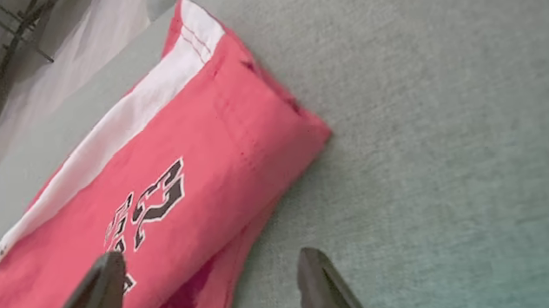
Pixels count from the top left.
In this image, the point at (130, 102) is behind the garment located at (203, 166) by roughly 83 mm.
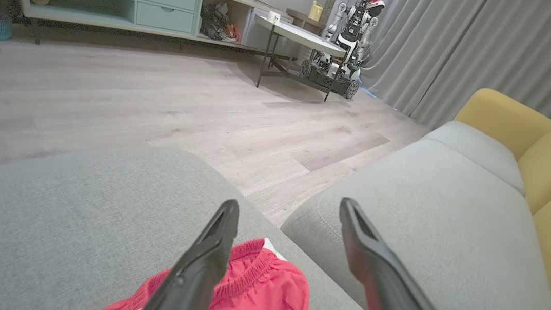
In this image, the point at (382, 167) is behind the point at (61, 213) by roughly 481 mm.
